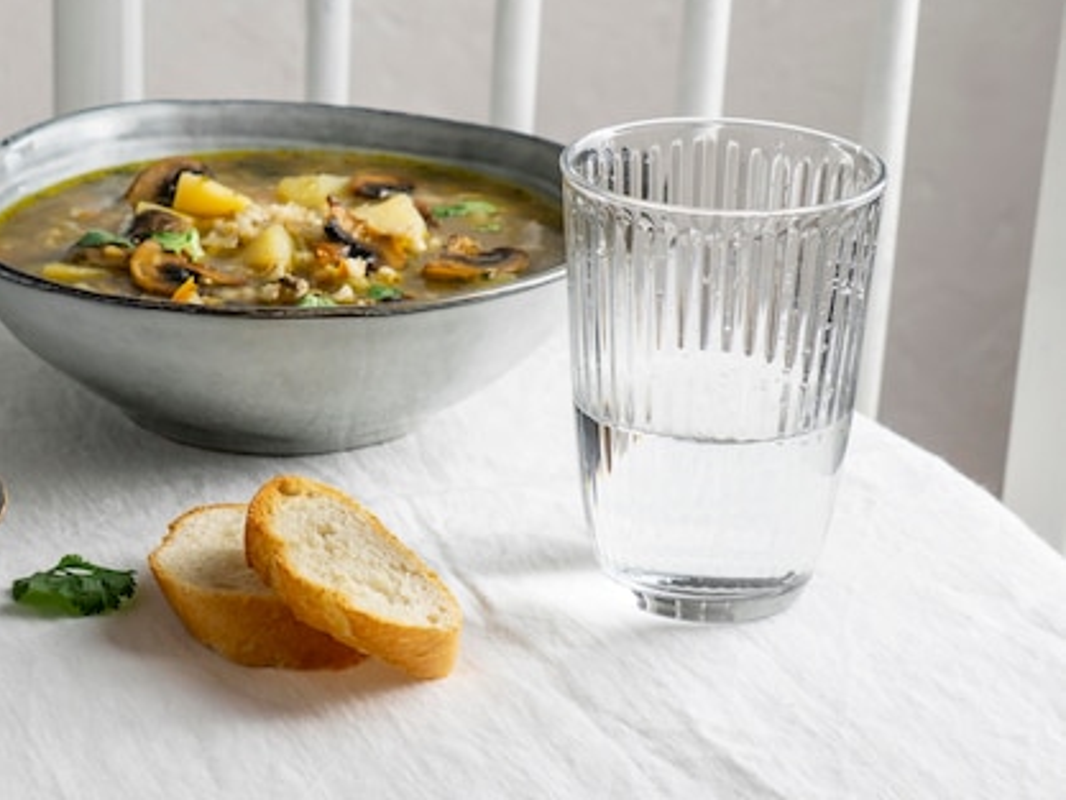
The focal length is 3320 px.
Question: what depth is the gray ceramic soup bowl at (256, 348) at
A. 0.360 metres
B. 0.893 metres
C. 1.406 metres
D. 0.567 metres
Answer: B.

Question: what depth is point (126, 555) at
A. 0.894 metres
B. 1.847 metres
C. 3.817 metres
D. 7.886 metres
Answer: A.

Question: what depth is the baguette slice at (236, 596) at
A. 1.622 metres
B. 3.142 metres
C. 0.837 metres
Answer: C.

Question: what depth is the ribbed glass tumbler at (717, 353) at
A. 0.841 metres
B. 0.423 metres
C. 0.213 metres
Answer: A.

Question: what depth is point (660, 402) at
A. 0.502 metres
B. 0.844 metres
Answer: B.

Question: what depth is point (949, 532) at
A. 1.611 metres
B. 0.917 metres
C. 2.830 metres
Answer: B.

